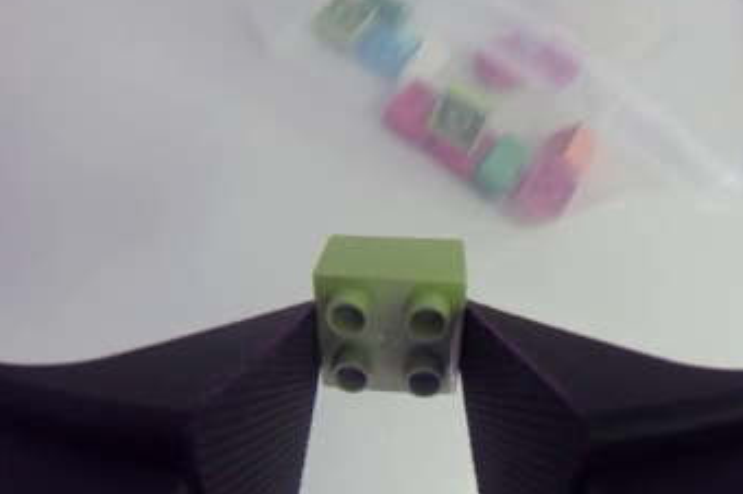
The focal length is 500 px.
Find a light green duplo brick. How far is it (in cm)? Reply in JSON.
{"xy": [387, 315], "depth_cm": 9.6}
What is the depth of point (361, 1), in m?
0.221
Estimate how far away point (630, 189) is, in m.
0.201
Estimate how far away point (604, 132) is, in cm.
17.1
